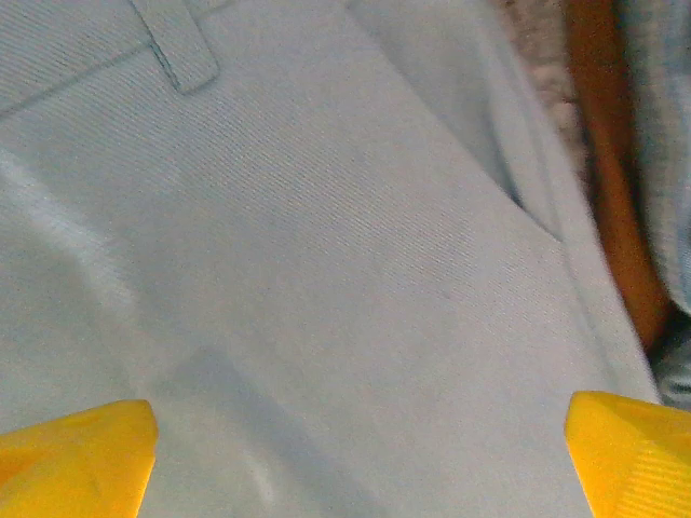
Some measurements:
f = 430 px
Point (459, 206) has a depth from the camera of 178 mm.
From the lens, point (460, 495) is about 195 mm away.
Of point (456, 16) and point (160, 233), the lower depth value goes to point (160, 233).
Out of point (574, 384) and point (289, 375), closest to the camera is point (289, 375).
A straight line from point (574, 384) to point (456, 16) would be 189 mm long.
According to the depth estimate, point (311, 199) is 149 mm from the camera.
